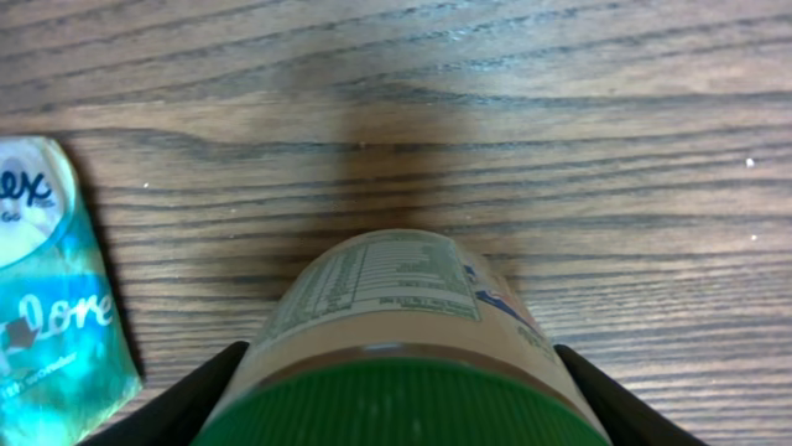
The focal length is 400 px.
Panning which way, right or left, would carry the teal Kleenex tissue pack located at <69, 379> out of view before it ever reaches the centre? right
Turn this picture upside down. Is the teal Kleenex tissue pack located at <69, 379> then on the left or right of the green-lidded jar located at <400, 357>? right
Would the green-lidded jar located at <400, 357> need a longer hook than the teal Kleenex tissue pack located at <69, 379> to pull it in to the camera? no
